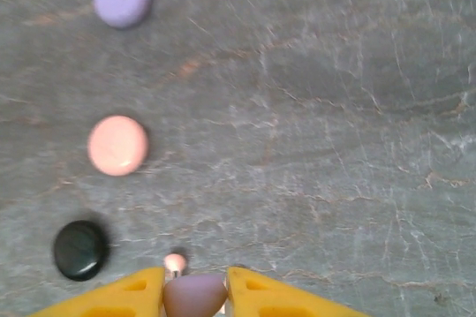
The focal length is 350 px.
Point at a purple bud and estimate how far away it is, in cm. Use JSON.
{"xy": [192, 296], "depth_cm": 8.7}
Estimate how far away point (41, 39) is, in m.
0.338
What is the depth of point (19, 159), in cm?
32.8
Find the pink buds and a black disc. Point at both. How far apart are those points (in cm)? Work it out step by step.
Pink buds: at (173, 263), depth ≈ 26.2 cm
Black disc: at (82, 251), depth ≈ 27.8 cm
Difference across the image ≈ 7.5 cm
Depth difference = 27.8 - 26.2 = 1.6 cm
Total distance = sqrt(difference across the image^2 + depth difference^2) = sqrt(7.5^2 + 1.6^2) = 7.7 cm
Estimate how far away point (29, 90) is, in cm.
33.5
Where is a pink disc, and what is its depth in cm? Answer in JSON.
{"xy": [118, 145], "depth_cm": 27.6}
